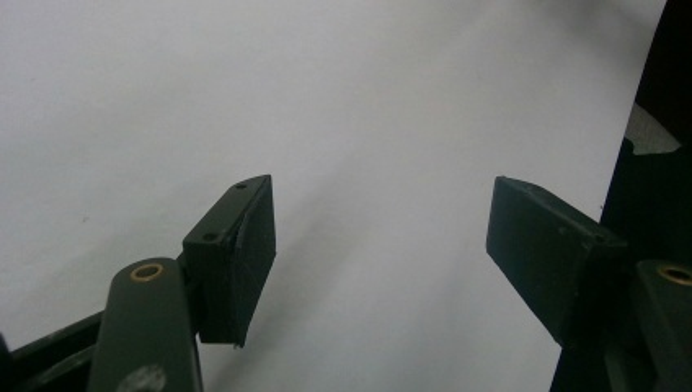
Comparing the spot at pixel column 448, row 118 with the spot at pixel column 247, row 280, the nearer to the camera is the spot at pixel column 247, row 280.
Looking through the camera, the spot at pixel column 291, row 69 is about 0.185 meters away.
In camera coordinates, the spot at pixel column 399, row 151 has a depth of 0.183 meters.
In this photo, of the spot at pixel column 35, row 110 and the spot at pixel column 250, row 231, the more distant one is the spot at pixel column 35, row 110.
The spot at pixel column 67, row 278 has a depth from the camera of 0.119 meters.
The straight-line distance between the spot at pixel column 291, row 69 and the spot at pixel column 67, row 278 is 0.133 meters.
